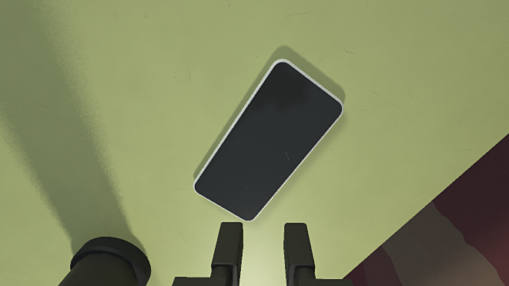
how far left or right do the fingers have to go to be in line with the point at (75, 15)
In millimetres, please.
left 160
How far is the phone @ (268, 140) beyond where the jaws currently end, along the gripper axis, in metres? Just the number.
0.143
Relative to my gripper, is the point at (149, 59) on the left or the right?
left
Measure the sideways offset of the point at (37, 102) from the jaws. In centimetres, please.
left 21.7
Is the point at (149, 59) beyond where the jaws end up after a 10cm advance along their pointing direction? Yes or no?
yes
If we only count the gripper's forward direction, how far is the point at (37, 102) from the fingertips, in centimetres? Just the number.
15.6
